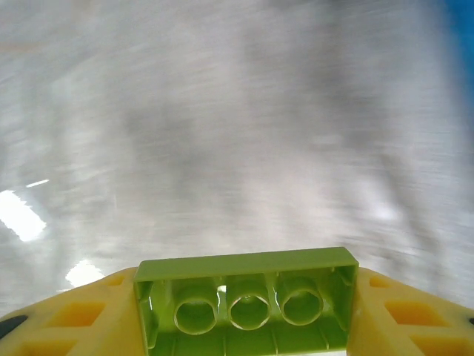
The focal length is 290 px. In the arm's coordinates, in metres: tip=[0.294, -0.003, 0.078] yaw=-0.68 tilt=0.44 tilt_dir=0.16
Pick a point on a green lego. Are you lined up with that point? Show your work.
Green lego: pixel (265, 303)
Going straight down, the gripper lands at: (244, 287)
Offset right in the picture ≈ 0.001 m
Offset up in the picture ≈ 0.003 m
Picture right, in the arm's axes = (cos(yaw), sin(yaw)) = (cos(-0.68), sin(-0.68)) = (0.778, -0.629)
Picture up, in the arm's axes = (-sin(yaw), cos(yaw)) = (0.629, 0.778)
Move = offset right * picture right + offset up * picture up = 0.001 * (0.778, -0.629) + 0.003 * (0.629, 0.778) = (0.003, 0.002) m
New position = tip + move = (0.294, -0.003) + (0.003, 0.002) = (0.297, -0.001) m
Distance to move = sqrt(0.003^2 + 0.002^2) = 0.004 m
Lined up (within 0.02 m)? 0.004 < 0.02, so yes
